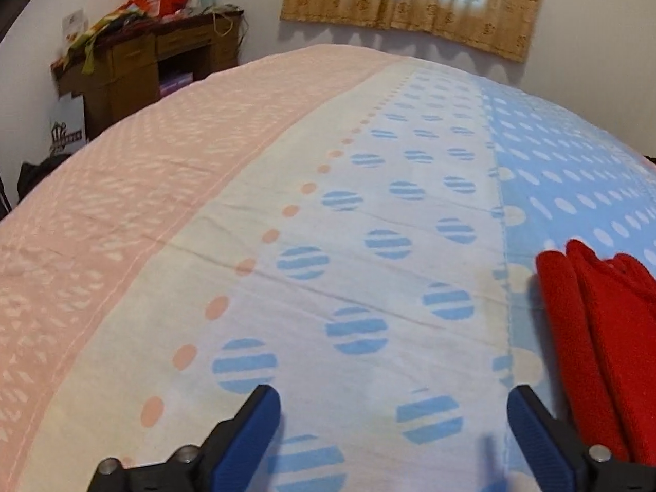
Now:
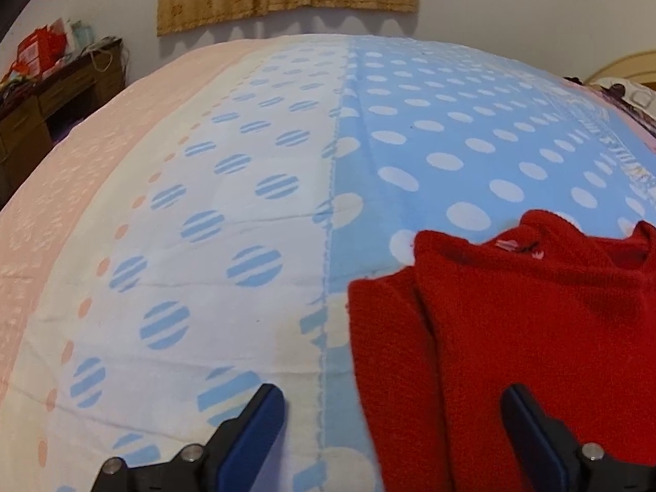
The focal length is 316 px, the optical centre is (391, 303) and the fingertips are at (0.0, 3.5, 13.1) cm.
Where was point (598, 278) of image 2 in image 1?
out of view
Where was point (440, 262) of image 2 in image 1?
[583, 261]
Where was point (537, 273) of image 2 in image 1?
[628, 287]
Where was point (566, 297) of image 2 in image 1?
[640, 307]
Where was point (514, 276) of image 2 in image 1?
[614, 285]
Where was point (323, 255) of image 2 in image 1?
[501, 239]
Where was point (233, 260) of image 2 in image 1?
[439, 222]
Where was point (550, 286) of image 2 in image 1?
[635, 297]
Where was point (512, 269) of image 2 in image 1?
[613, 280]
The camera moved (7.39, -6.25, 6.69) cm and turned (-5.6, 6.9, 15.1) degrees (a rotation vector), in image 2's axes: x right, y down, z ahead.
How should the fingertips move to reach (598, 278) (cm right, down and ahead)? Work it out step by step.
Same point in image 1: out of view, so can't triangulate
Depth ≈ 15.1 cm
Right of the camera ≈ 11.7 cm
Down from the camera ≈ -1.4 cm
From the fingertips = (right, down, depth) - fingertips = (11.7, -1.4, 15.1) - (0.0, 3.5, 13.1) = (11.7, -4.9, 2.0) cm
Between the fingers? no
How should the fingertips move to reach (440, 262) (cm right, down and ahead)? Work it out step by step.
Same point in image 1: (583, 261)
Lens distortion: too large to triangulate
Depth ≈ 14.6 cm
Right of the camera = (x - centre x) · depth / focal length = (440 - 391) · 14.6 / 316 = 2.3 cm
Down from the camera = (y - centre y) · depth / focal length = (262 - 303) · 14.6 / 316 = -1.9 cm
From the fingertips = (right, down, depth) - fingertips = (2.3, -1.9, 14.6) - (0.0, 3.5, 13.1) = (2.3, -5.4, 1.5) cm
Between the fingers? no
